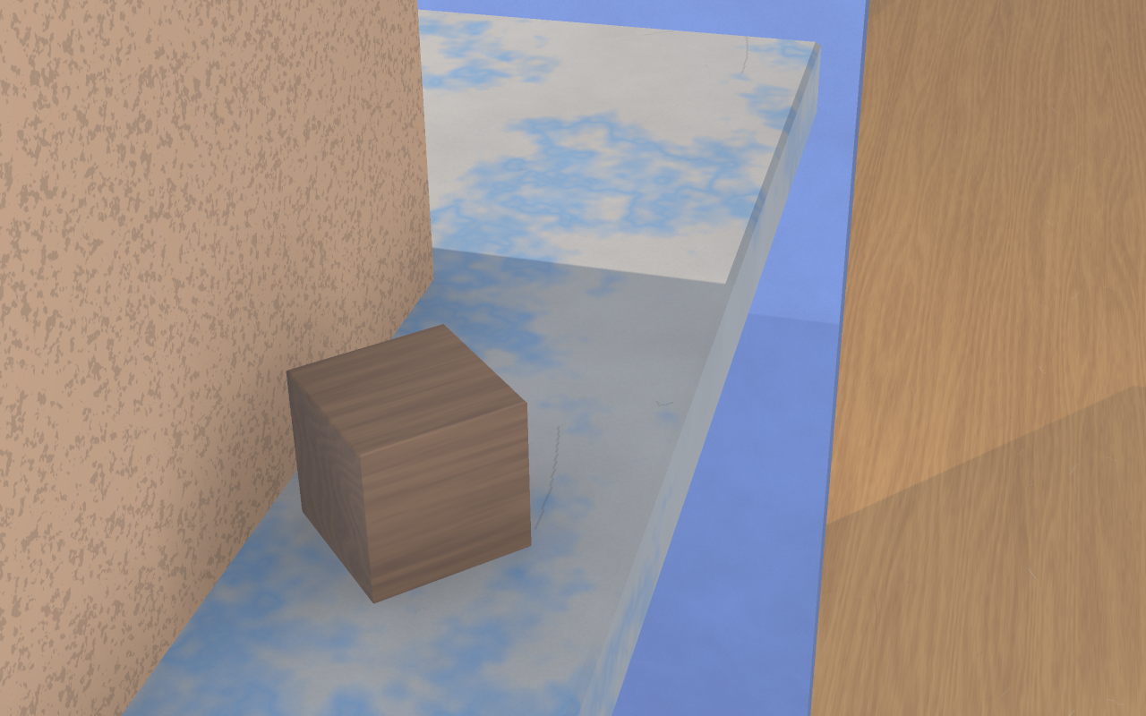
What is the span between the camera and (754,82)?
1.955 ft

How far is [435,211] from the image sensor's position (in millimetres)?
514

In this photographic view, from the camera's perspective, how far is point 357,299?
0.42 meters

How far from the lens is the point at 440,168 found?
1.769ft

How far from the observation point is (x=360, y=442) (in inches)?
13.49

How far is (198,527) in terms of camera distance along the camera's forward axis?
353 mm

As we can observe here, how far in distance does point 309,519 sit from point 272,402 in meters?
0.03

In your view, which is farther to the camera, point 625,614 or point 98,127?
point 625,614

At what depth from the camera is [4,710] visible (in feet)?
0.95

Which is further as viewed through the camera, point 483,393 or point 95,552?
point 483,393

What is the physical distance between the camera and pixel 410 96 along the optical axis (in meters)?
0.44

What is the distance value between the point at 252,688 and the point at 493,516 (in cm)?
6.2

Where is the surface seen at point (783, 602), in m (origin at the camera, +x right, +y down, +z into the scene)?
(0.103, 0.120, 0.843)

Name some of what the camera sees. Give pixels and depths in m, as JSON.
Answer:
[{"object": "cube", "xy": [411, 460], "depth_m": 0.346}]

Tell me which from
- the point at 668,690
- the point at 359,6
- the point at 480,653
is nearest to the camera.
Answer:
the point at 480,653

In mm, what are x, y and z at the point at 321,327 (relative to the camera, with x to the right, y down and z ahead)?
(-59, -7, 403)

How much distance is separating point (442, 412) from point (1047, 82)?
2.25m

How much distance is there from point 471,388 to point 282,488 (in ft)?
0.20
